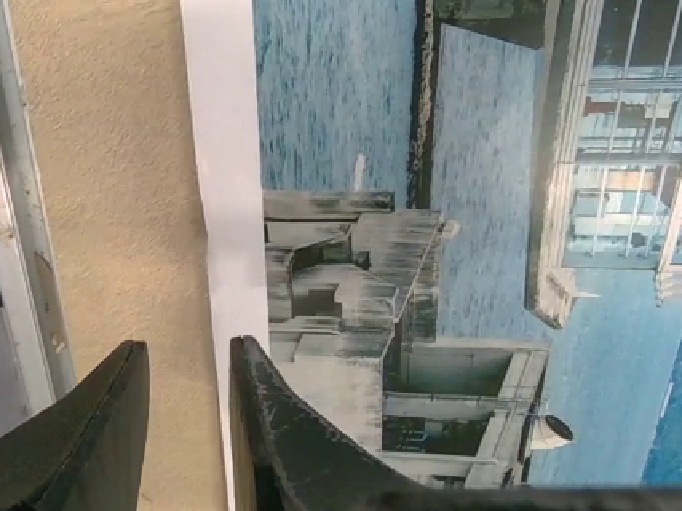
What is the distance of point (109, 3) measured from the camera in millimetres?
136

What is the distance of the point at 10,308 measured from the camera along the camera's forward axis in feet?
0.654

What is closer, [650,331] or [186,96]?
[186,96]

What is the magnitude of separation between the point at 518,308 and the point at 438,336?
0.063 ft

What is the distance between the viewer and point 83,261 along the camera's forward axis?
168 mm

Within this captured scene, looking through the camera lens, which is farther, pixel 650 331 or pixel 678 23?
pixel 650 331

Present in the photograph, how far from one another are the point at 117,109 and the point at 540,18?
3.49 inches

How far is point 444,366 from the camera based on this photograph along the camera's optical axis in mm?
177

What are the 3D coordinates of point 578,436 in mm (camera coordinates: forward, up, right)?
(187, -46, 59)

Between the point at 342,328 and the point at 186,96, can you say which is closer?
the point at 186,96

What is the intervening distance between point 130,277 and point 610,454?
0.429ft

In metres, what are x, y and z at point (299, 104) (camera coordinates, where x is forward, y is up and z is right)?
(0.145, 0.032, -0.009)

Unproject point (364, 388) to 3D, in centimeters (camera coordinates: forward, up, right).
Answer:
(18.2, -3.4, 0.5)

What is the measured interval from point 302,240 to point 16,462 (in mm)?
94

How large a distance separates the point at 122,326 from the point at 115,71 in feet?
0.229

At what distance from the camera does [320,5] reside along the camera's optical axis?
0.135 meters

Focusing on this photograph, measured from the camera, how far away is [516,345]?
0.173 m

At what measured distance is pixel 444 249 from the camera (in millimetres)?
161

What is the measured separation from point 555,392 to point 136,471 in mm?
109

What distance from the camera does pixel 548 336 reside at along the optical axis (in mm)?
171

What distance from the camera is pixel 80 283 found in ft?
0.563
